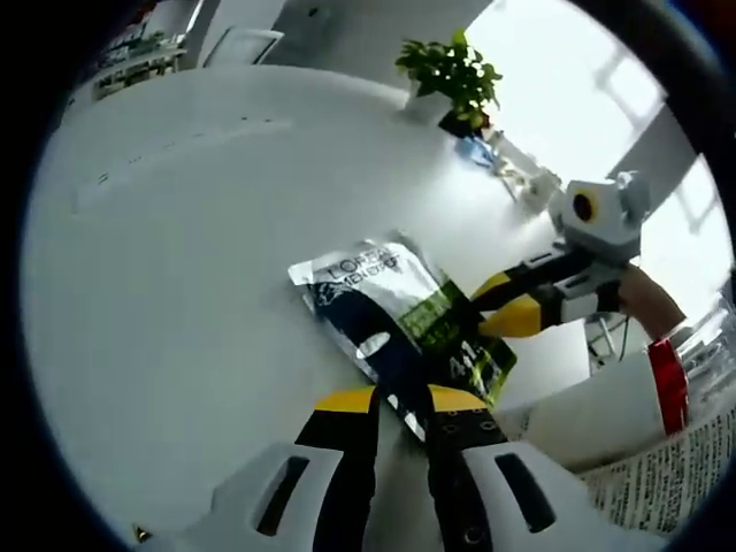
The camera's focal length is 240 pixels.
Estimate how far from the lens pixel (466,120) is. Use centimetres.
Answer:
70.3 cm
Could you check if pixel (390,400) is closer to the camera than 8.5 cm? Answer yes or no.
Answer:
no
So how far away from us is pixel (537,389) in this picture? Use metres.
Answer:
0.187 m
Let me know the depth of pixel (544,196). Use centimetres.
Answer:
65.8 cm
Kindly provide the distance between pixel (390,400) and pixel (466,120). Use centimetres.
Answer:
91.1 cm
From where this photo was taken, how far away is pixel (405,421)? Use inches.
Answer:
4.7 in
